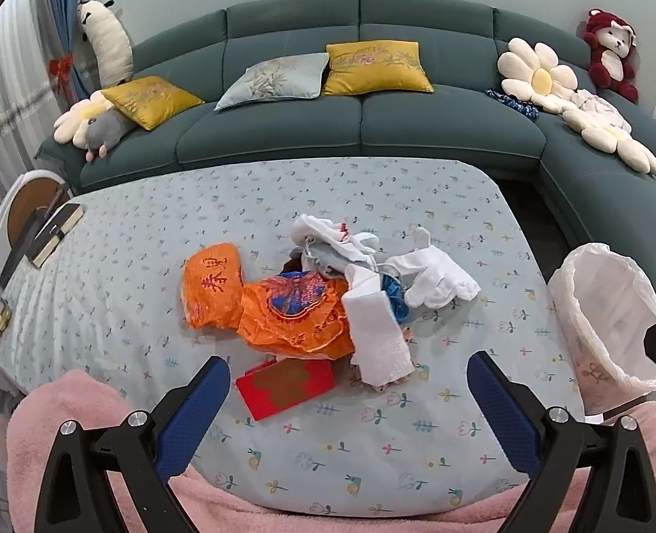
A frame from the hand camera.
- Give the range difference of the surface at (205, 72) relative to the surface at (253, 193). (in cm) Tell me briefly.
- Approximately 68.8 centimeters.
- How far from the camera would you say the surface at (178, 400) is in cm? Tell me briefly.
- It's roughly 7.9 centimeters from the lens.
- From the camera's point of view, is the surface at (577, 408) more than 10 centimeters away? True or false?
- True.
- How far away does the surface at (358, 317) sit from the point where this was shot in cm? Tell me briefly.
- Its depth is about 22.8 centimeters.
- Which lies at the greater depth: the surface at (235, 246) or the surface at (124, 234)? Tell me briefly.
- The surface at (124, 234).
